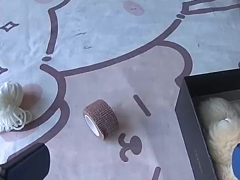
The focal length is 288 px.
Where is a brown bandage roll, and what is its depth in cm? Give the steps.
Location: (100, 119)
Endpoints: (91, 103), (111, 135)
Size in the image = sqrt((111 - 91)^2 + (135 - 103)^2) = 38 px
True size: about 4.3 cm
Depth = focal length * true size / size in the image = 288 * 4.3 / 38 = 32.6 cm
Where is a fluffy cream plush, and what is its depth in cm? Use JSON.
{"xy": [238, 130], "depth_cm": 27.0}
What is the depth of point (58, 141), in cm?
33.6
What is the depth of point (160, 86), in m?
0.390
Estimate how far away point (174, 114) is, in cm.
36.4
